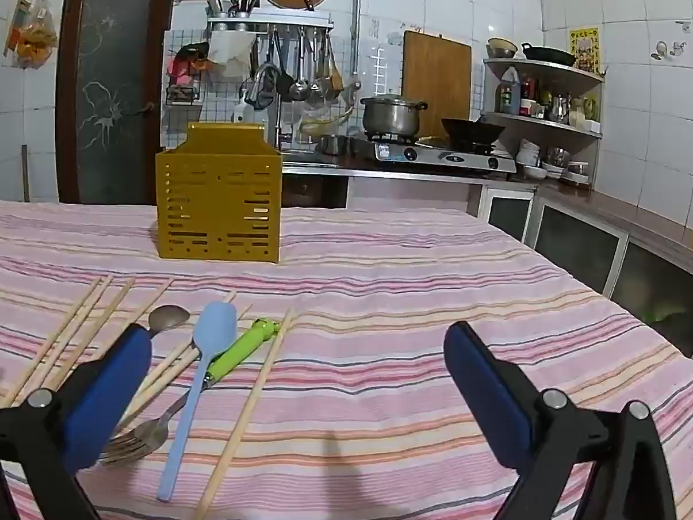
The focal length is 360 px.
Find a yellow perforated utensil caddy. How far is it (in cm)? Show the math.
Location: (219, 183)
Opposite edges: (156, 189), (281, 193)
Size in pixels = √((281 − 156)² + (193 − 189)²) = 125 px
Actual size ≈ 14.9 cm
Distance from the camera = focal length × actual size / size in pixels = 360 × 14.9 / 125 = 42.9 cm
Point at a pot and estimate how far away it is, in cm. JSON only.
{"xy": [388, 113], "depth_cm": 135.0}
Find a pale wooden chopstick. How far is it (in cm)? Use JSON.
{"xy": [18, 386], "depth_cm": 17.4}
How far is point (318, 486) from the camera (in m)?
0.145
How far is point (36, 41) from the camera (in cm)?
129.8
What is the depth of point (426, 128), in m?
1.743
